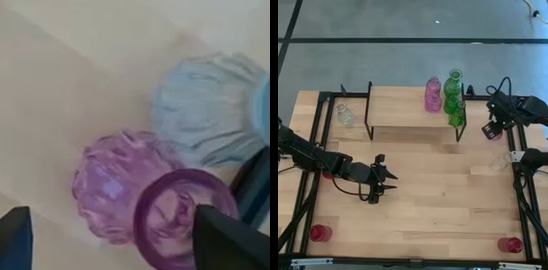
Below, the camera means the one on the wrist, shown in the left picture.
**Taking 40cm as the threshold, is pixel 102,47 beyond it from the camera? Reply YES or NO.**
NO

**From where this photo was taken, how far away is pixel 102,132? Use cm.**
Roughly 24.1cm

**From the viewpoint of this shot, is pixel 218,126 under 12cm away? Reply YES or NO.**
NO

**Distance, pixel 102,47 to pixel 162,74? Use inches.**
Roughly 1.5in

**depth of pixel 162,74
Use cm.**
Roughly 24.9cm

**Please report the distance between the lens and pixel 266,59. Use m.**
Roughly 0.267m

